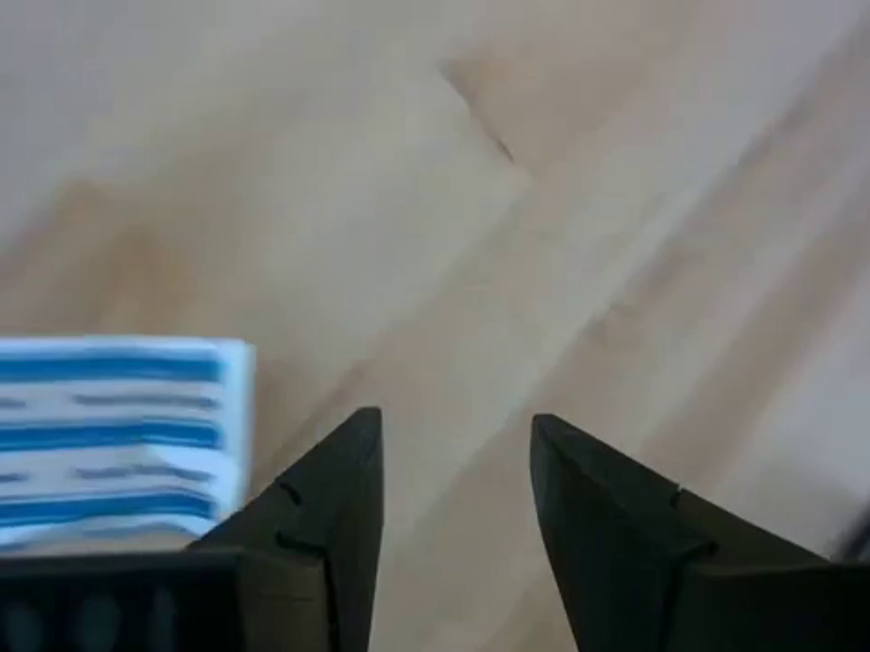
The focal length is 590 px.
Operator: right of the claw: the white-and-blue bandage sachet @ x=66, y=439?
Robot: no
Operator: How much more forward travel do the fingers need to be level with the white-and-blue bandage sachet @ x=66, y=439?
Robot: 3.5 cm in the pointing direction.
